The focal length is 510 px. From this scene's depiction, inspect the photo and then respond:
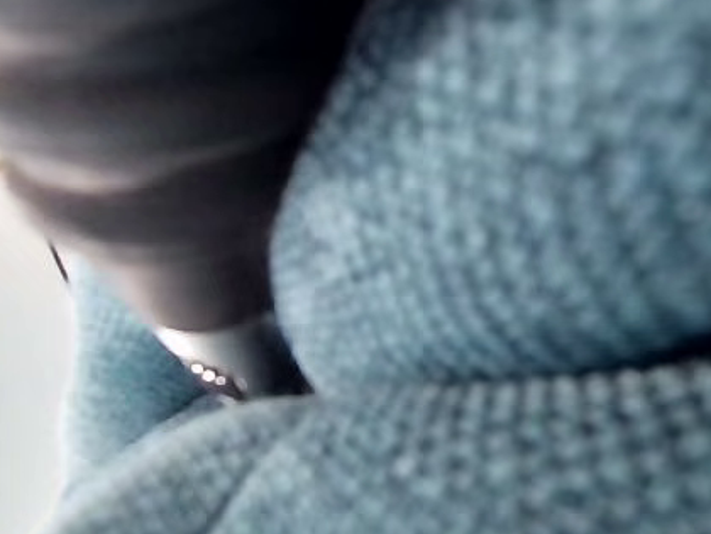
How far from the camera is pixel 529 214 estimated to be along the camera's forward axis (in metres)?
0.061

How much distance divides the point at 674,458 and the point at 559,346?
17 mm

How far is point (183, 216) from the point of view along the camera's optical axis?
0.252 feet

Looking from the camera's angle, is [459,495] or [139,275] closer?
[459,495]

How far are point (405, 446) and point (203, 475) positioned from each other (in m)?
0.030

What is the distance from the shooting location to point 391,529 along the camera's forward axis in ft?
0.193

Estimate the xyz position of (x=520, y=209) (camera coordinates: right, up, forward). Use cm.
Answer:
(2.0, 0.7, 6.1)

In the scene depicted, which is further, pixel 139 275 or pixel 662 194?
pixel 139 275

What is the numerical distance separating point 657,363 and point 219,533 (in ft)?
0.199

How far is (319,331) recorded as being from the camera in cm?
7.5

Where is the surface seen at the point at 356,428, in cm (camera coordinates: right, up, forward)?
(0.0, -2.2, 6.8)

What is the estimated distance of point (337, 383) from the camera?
75 millimetres

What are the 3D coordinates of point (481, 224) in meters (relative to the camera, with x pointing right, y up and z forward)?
(0.015, 0.005, 0.060)

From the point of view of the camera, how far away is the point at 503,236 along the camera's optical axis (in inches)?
2.42

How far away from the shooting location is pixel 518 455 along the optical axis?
0.185ft

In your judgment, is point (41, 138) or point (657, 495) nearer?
point (657, 495)

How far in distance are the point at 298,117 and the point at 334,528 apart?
53 mm

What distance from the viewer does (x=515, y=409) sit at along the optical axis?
61 mm

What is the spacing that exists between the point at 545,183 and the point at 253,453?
54mm

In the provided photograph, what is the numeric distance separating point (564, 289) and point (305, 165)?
3.8 centimetres

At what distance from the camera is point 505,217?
6.2 centimetres
